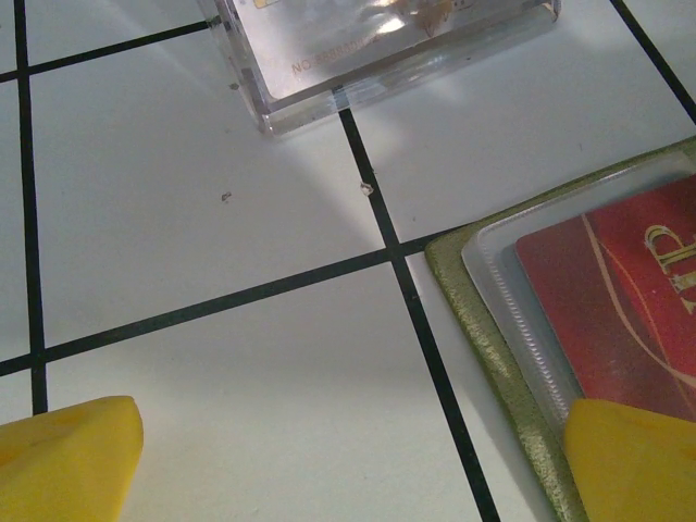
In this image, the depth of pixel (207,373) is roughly 11.0 centimeters.
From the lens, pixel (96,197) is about 12.8 centimeters away.
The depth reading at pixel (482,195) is 12.2 centimeters.
